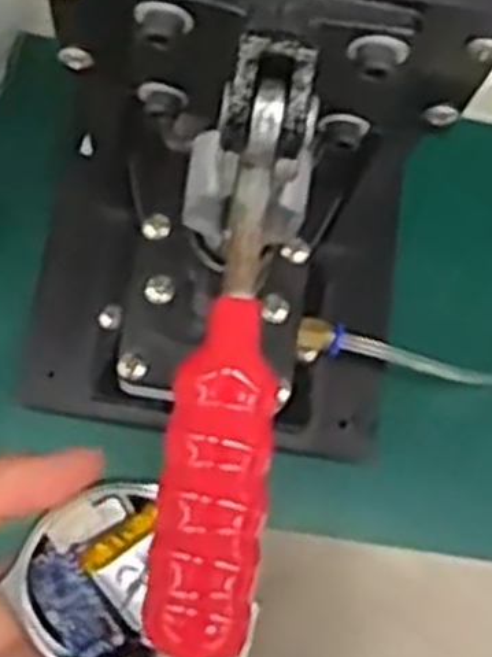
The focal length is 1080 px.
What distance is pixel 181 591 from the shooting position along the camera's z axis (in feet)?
0.60

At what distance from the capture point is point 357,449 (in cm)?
39.8

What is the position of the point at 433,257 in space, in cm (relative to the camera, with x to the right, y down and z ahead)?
(7.7, -3.0, 44.7)

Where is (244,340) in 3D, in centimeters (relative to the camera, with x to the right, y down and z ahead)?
(0.0, 0.2, 19.1)

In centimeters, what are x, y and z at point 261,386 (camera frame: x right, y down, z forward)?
(0.3, 1.0, 19.2)

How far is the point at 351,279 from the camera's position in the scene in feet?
1.29

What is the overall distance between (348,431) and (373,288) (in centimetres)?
5.2

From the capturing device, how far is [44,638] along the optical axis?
249 millimetres

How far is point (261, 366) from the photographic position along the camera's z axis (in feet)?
0.63

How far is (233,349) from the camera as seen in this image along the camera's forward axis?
19.1 cm

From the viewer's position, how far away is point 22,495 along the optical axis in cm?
23.9

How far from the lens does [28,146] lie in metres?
0.45

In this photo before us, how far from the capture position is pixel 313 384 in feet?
1.27
